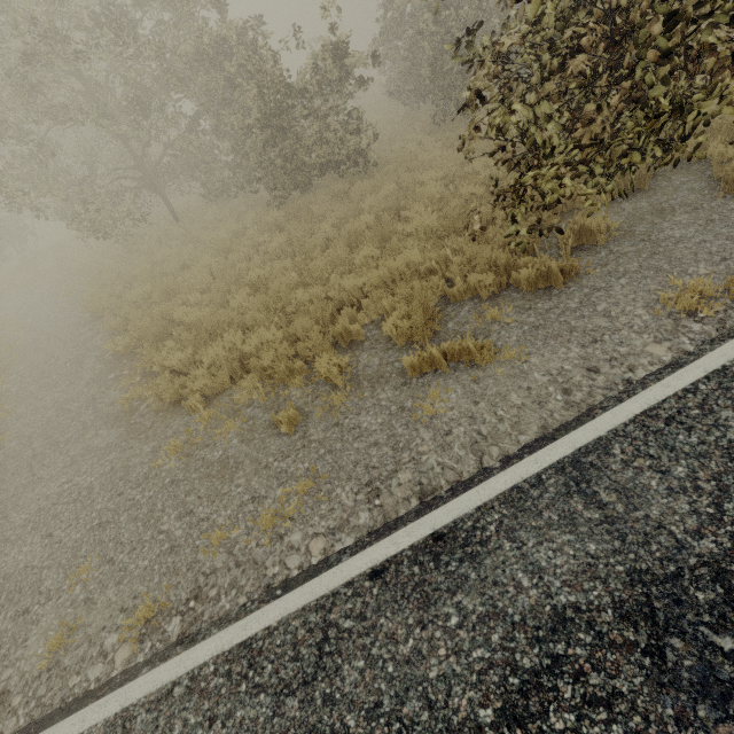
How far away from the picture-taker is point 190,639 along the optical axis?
317 cm

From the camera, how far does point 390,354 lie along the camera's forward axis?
17.1 ft

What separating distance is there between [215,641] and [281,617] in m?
0.61

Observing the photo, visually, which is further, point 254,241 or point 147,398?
point 254,241

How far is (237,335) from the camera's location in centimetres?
642

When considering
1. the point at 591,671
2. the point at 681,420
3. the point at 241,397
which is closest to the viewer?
the point at 591,671

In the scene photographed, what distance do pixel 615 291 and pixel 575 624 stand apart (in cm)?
392

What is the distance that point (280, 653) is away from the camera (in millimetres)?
2789

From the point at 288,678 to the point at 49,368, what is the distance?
434 inches

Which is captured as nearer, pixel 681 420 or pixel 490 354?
pixel 681 420

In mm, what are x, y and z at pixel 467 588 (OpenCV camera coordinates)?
(731, 1616, 2672)

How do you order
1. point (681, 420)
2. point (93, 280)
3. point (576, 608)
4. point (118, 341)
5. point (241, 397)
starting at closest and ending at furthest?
point (576, 608)
point (681, 420)
point (241, 397)
point (118, 341)
point (93, 280)

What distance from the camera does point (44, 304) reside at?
51.6 ft

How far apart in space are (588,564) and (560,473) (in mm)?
732

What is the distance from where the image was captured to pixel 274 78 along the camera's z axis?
9.38m

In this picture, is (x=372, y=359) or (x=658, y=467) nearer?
(x=658, y=467)

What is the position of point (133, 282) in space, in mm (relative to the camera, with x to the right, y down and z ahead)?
(-8183, -2955, 12867)

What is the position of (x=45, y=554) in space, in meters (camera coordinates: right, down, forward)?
(-4.06, 2.37, 4.63)

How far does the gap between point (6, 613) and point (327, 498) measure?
156 inches

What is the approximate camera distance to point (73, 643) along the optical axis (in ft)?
11.8

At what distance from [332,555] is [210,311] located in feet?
21.7

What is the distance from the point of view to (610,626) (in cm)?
225

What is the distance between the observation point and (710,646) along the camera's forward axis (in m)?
2.05
